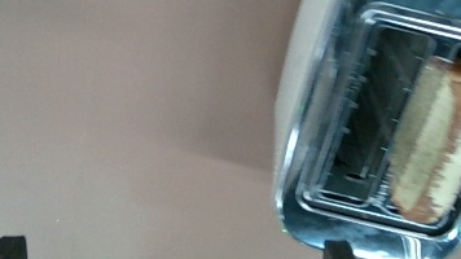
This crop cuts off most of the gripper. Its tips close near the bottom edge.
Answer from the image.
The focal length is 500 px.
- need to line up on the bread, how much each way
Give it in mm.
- 152 mm right / 0 mm up
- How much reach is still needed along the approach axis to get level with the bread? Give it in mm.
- roughly 145 mm
